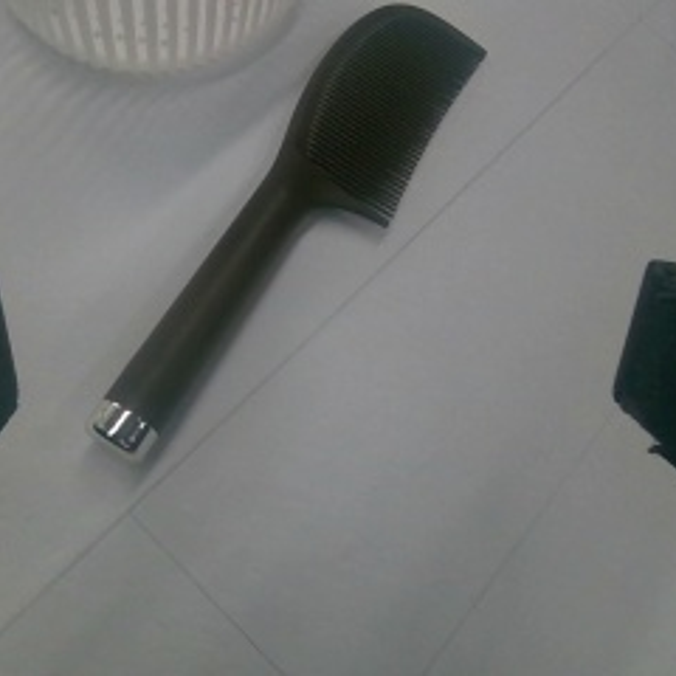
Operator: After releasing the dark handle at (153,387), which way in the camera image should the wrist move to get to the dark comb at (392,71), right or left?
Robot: right
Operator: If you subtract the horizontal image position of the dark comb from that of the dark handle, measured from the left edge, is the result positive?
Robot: no
